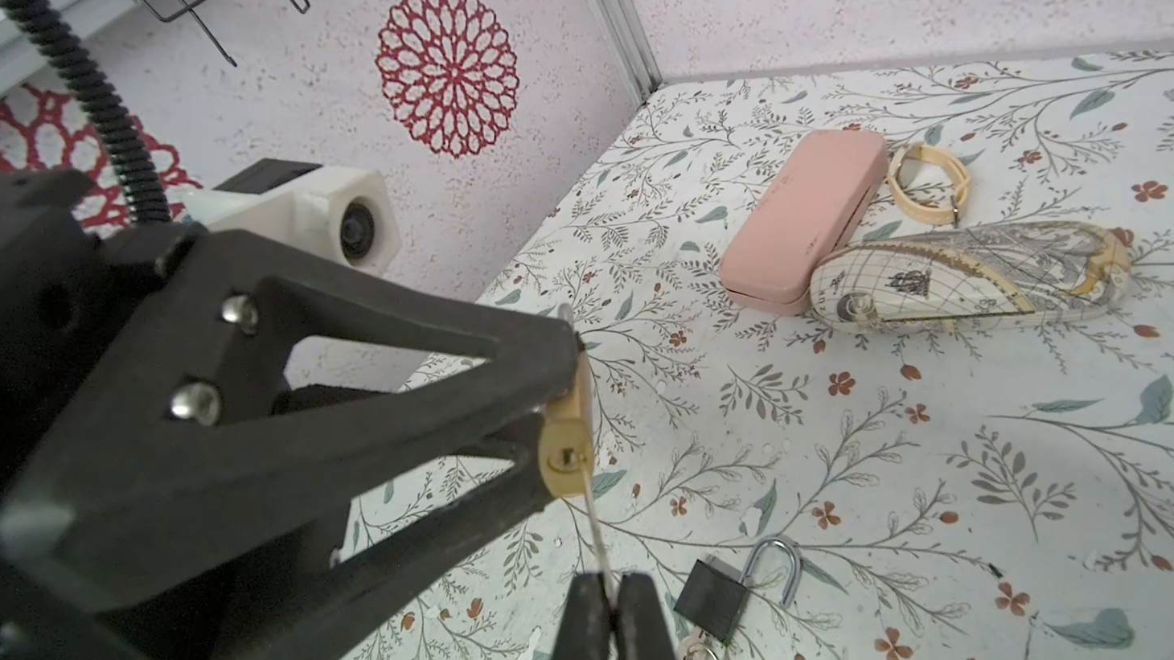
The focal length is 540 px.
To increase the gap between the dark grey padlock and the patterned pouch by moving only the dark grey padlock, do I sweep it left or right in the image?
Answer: left
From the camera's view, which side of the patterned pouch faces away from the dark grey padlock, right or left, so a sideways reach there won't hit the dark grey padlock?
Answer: right
